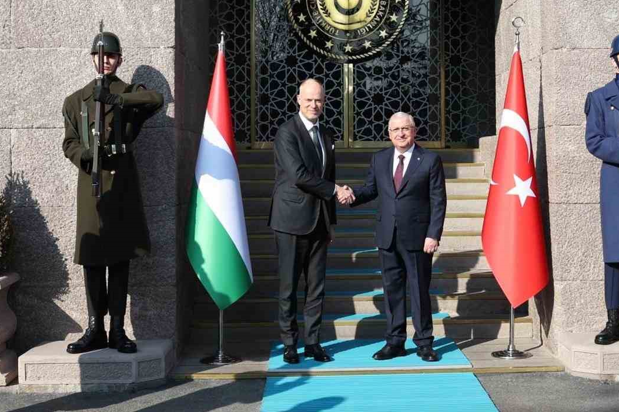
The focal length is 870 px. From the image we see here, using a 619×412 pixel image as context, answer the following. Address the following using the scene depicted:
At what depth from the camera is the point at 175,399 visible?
19.2 feet

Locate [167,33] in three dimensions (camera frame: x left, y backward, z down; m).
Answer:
(1.07, -6.72, -1.31)

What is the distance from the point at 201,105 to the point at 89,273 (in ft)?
8.95

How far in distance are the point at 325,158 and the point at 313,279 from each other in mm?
932

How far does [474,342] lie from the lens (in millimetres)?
7140

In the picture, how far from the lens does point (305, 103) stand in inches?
260

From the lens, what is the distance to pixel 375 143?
10333 millimetres

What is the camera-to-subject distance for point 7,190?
677 cm

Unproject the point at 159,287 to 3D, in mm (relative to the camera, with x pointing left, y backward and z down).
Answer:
(1137, -6730, 617)

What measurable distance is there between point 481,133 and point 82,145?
554cm

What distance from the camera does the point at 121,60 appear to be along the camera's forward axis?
6.51 m

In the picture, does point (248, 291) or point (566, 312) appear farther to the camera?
point (248, 291)

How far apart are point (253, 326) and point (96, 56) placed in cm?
256

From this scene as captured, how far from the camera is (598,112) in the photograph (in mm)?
6272

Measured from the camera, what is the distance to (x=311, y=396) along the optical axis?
19.1ft

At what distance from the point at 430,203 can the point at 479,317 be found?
1437 millimetres

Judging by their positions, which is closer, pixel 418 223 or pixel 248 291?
pixel 418 223

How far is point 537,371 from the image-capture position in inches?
250

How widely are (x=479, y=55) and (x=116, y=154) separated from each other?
5501 mm

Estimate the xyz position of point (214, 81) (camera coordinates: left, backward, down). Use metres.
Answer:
(0.75, -6.94, -0.98)

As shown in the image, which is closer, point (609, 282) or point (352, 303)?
point (609, 282)
